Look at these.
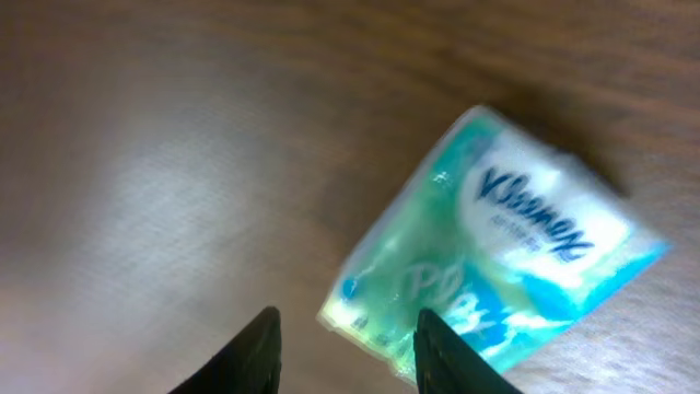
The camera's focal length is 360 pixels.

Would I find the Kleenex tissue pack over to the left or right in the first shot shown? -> Right
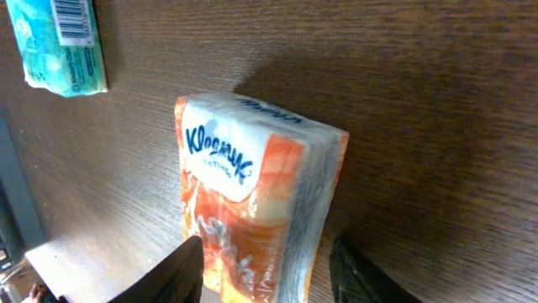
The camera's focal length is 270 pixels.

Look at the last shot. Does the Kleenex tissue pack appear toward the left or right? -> Left
